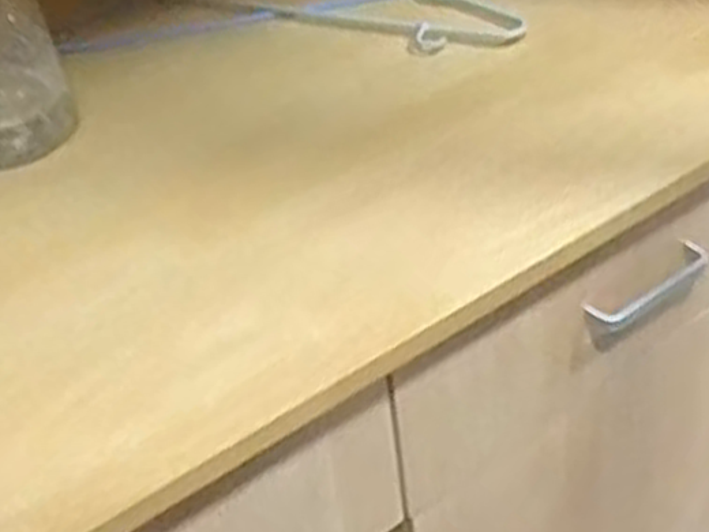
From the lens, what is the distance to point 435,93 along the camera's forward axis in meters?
0.70

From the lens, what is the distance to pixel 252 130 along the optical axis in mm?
690

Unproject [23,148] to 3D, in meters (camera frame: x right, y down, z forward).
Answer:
(-0.216, -0.077, 0.687)

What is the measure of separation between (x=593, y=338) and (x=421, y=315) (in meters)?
0.18

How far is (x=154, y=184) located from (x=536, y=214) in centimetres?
23.5

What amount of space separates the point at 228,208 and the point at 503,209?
0.16m

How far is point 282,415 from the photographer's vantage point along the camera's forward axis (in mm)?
491

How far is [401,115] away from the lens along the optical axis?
687 mm

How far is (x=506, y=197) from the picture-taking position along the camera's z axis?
0.60m

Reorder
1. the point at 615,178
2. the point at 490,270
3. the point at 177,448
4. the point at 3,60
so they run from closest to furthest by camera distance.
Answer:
the point at 177,448
the point at 490,270
the point at 615,178
the point at 3,60

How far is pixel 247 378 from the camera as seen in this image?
1.669 ft

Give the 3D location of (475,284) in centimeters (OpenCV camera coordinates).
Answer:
(6.4, 1.0, 54.8)

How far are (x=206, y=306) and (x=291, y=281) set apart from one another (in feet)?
0.15

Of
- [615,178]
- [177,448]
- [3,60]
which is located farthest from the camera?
[3,60]

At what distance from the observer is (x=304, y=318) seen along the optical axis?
54.0 centimetres

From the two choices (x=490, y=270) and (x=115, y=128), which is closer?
(x=490, y=270)

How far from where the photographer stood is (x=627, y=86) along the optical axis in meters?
0.68

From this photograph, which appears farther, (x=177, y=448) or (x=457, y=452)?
(x=457, y=452)

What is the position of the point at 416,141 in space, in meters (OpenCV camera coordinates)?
(0.040, -0.080, 0.662)

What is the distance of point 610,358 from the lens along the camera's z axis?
2.255ft

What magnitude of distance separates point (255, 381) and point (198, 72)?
1.055 ft

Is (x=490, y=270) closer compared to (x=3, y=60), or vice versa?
(x=490, y=270)

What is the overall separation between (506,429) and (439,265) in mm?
151
